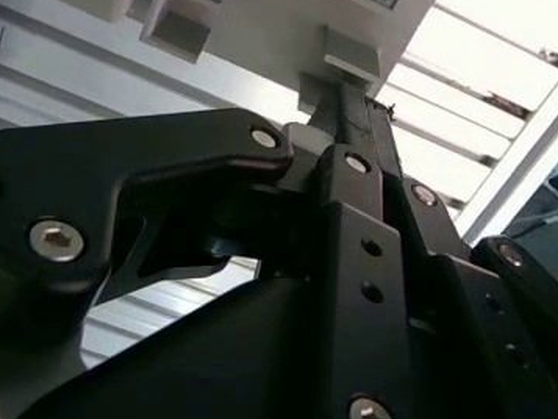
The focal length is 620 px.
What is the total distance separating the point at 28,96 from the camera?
15.84 inches

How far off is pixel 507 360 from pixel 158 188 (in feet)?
0.180

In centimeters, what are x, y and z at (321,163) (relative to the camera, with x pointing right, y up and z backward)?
(0.8, 0.9, -12.0)

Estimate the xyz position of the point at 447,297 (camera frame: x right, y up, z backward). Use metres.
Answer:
(0.026, -0.013, -0.095)

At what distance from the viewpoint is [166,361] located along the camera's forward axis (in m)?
0.070

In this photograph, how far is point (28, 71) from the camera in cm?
39.1

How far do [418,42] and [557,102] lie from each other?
0.322ft

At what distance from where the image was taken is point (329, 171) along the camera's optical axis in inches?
4.47

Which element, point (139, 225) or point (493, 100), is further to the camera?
point (493, 100)

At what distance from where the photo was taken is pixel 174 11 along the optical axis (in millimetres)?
350

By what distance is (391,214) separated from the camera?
0.122m

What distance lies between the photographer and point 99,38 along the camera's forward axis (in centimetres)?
37.3

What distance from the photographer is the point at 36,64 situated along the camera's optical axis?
1.271 feet

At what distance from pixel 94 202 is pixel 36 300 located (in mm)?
16

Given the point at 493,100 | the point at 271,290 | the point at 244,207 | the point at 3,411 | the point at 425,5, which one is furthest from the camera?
the point at 493,100

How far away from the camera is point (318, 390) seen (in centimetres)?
6.6

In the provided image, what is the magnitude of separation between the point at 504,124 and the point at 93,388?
0.369 meters

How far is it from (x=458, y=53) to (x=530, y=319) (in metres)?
0.286

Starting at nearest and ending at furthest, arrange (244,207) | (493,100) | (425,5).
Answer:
(244,207), (425,5), (493,100)

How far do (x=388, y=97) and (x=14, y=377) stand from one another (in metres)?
0.339

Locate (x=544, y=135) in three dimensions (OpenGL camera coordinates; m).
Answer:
(0.172, 0.048, -0.389)

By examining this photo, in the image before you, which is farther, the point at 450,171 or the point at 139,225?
the point at 450,171
